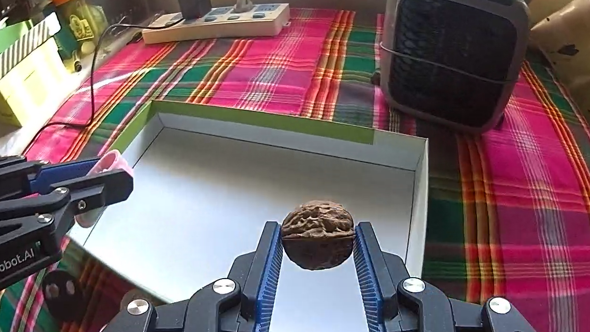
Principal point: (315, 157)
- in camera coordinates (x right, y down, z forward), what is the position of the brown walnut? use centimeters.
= (0.1, 3.1, 10.6)
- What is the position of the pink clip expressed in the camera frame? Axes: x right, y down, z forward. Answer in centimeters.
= (-12.2, 0.2, 14.4)
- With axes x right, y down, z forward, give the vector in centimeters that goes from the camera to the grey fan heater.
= (10.3, -8.3, 18.5)
